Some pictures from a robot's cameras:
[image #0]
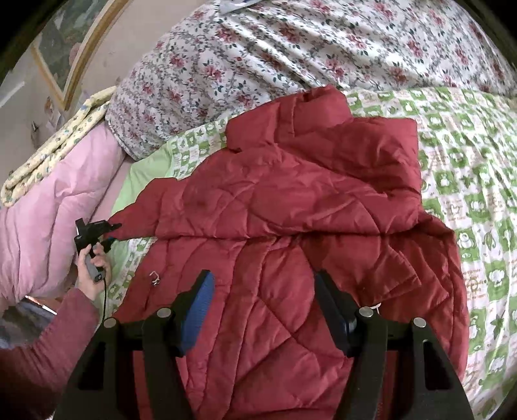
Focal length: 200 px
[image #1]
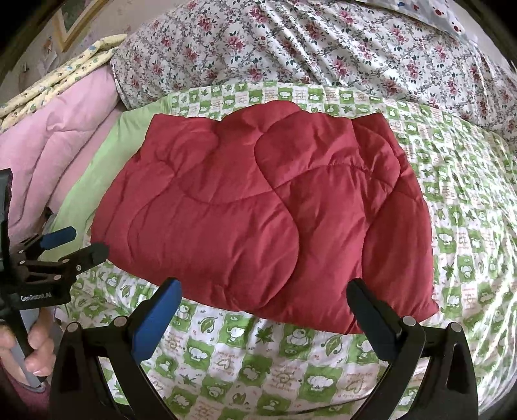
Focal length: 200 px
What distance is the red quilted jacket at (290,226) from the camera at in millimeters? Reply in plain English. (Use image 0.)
The range from the camera to the red quilted jacket at (290,226) is 215 millimeters.

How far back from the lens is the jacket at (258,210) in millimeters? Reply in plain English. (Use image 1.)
The z-distance from the camera to the jacket at (258,210) is 185 millimeters.

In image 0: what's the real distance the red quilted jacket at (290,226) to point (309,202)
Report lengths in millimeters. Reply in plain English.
The estimated distance from point (309,202) to the red quilted jacket at (290,226) is 35 millimeters.

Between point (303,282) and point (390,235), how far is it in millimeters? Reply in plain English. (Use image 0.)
As the crow flies, point (390,235) to point (303,282) is 103 millimeters.

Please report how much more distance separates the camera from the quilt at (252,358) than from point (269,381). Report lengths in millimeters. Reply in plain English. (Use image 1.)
The range offset of the quilt at (252,358) beyond point (269,381) is 28 millimeters.

